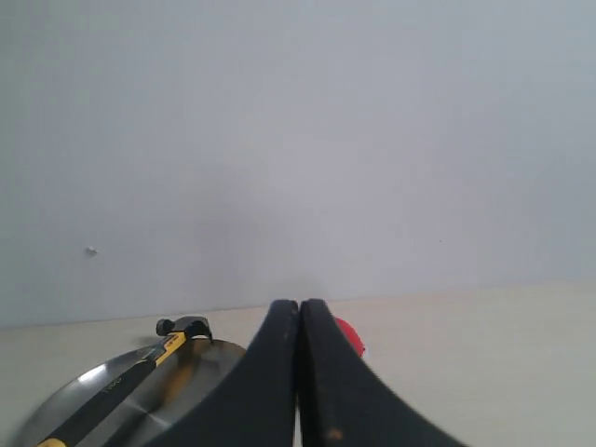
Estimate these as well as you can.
Q: What's the camera's distance to the surface at <505, 267>?
(A) 0.341 m (B) 0.674 m
A: B
Q: Camera-wise, the surface at <456, 365> or the surface at <202, 169>, which is closer?
(A) the surface at <456, 365> (B) the surface at <202, 169>
A: A
Q: Need depth of the surface at <582, 412> from the camera.
(A) 0.251 m (B) 0.419 m
A: B
Q: From this vantage point, how far off is the surface at <236, 374>?
(A) 0.081 m (B) 0.046 m
A: A
Q: For this image, determine the depth of the surface at <275, 95>.
(A) 0.641 m (B) 1.175 m
A: A
Q: Say the depth of the surface at <399, 351>.
(A) 0.821 m (B) 1.215 m (C) 0.555 m
A: C
